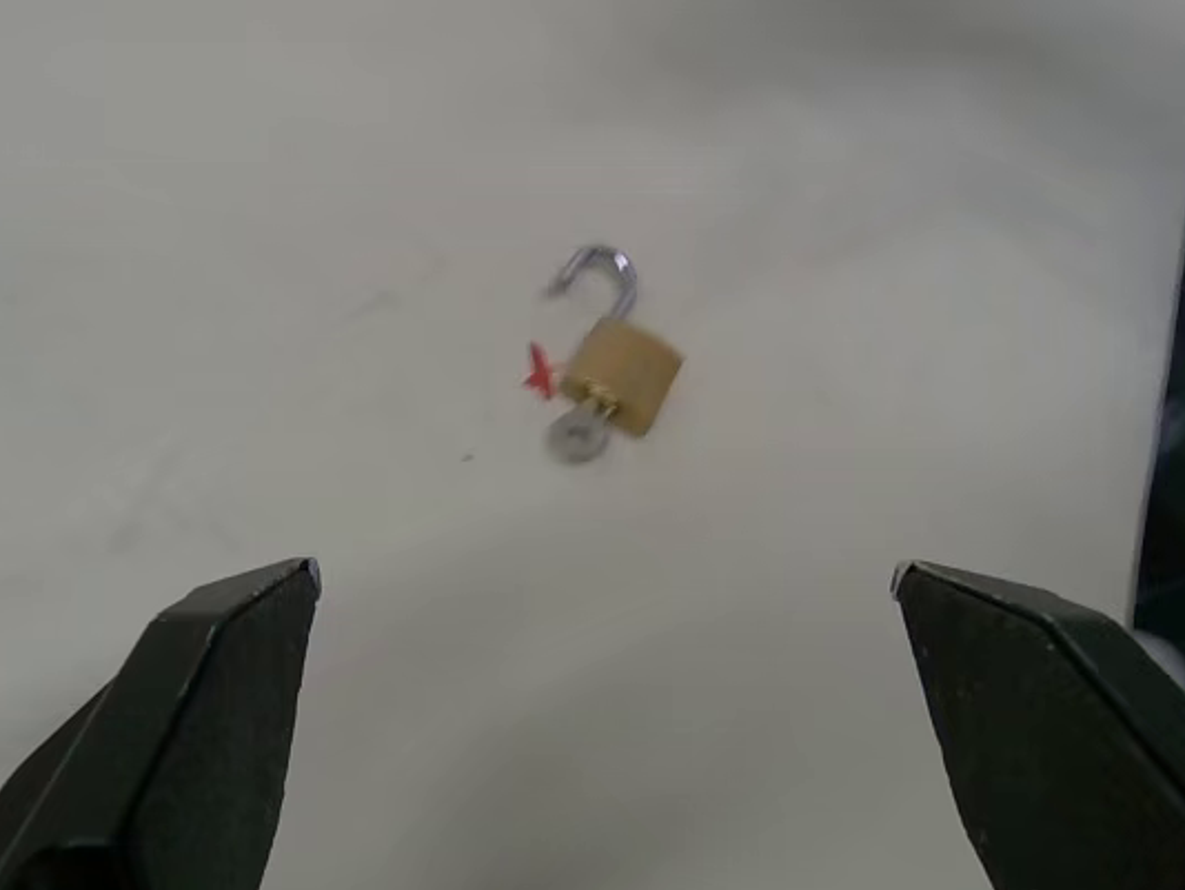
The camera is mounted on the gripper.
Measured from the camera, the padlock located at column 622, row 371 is 20.9 centimetres away.
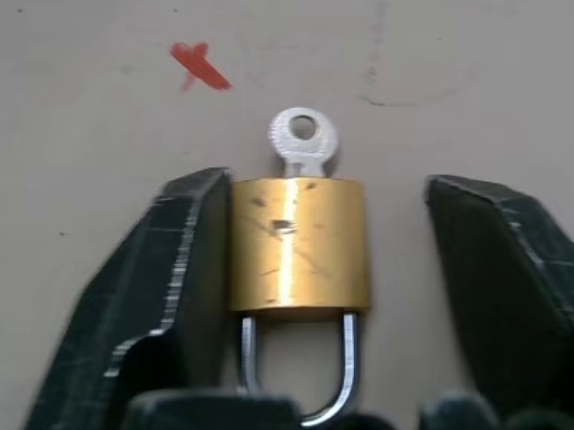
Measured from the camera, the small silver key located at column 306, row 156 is 10.4 centimetres away.
